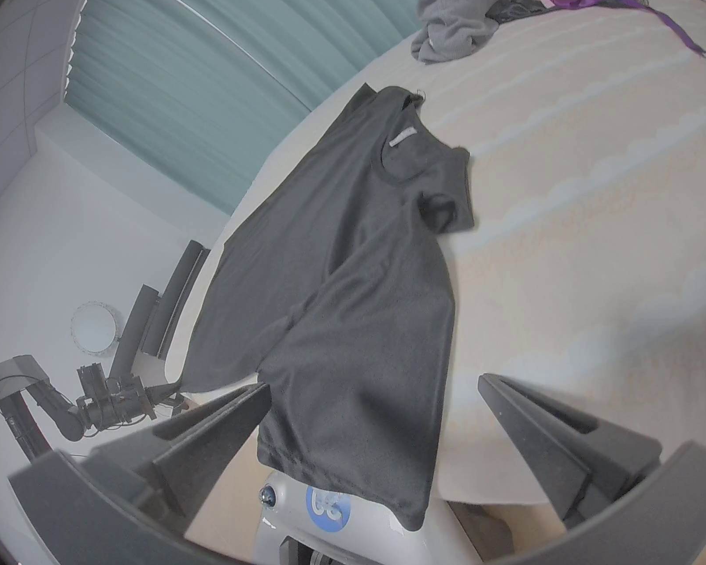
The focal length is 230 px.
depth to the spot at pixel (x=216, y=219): 243.0 centimetres
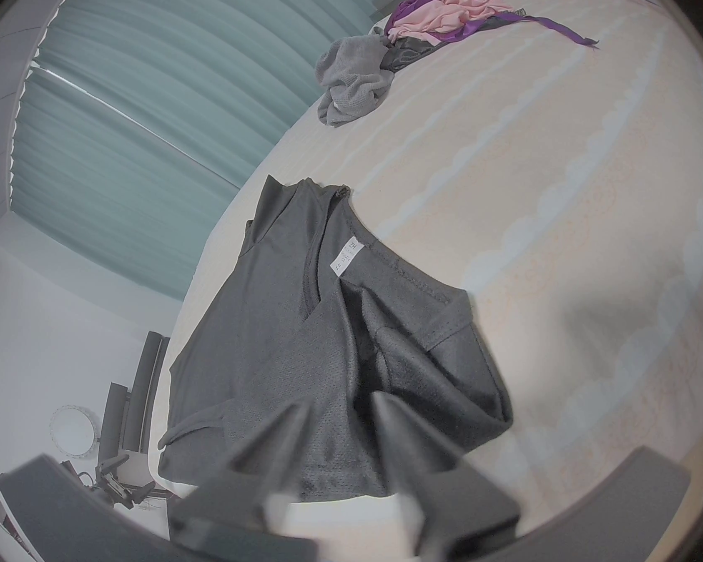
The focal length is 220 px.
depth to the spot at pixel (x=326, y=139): 37.7 centimetres
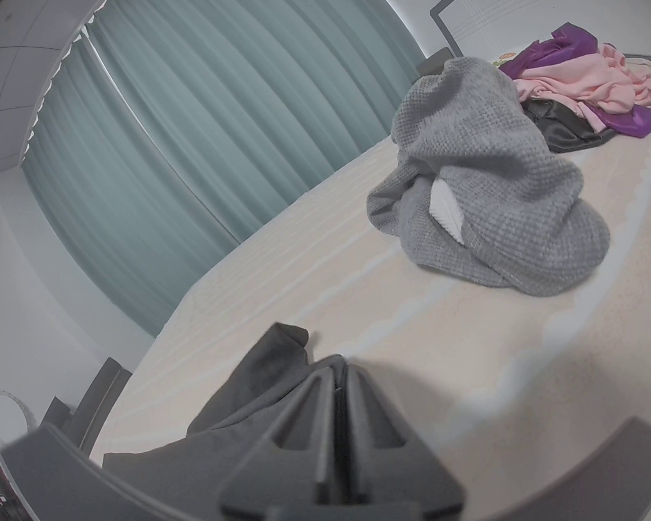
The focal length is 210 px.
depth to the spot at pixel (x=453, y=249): 12.2 centimetres
